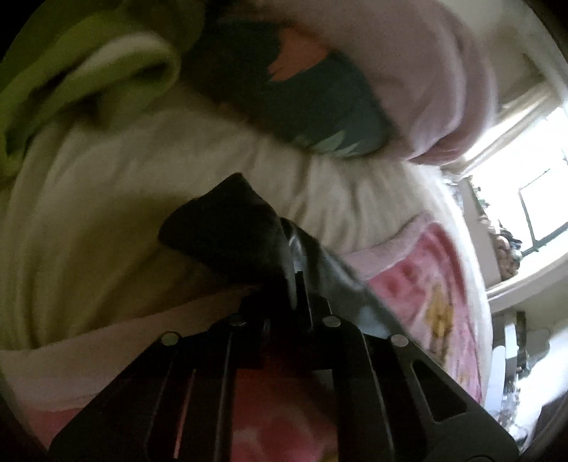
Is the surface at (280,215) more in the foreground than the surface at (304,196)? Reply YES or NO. YES
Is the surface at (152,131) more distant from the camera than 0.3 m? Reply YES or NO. NO
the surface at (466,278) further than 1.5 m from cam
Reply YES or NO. NO
